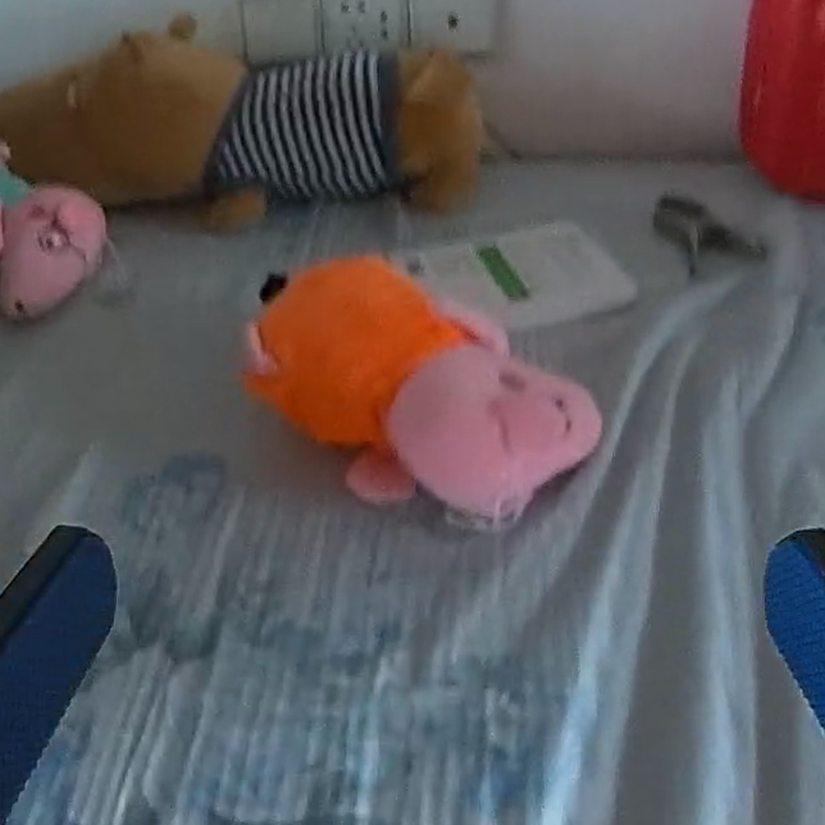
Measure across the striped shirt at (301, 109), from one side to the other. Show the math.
True size ≈ 12.1 cm
Edge pixels: (301, 61), (302, 199)
Size in pixels = √((302 - 301)² + (199 - 61)²) = 138 px
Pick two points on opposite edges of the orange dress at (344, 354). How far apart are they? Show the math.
True size ≈ 10.4 cm
Edge pixels: (294, 423), (403, 274)
Size in pixels = √((403 - 294)² + (423 - 274)²) = 185 px
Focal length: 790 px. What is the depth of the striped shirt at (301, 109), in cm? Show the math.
Distance from the camera = focal length · true size / size in pixels = 790 · 12.1 / 138 = 69.3 cm
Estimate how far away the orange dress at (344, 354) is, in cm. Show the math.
Distance from the camera = focal length · true size / size in pixels = 790 · 10.4 / 185 = 44.4 cm
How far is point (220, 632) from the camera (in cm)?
34.6
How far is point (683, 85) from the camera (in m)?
0.766
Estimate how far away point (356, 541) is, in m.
0.394
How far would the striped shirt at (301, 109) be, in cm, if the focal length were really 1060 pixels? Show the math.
Distance from the camera = focal length · true size / size in pixels = 1060 · 12.1 / 138 = 92.9 cm
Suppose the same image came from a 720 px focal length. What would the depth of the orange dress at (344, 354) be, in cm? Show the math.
Distance from the camera = focal length · true size / size in pixels = 720 · 10.4 / 185 = 40.5 cm
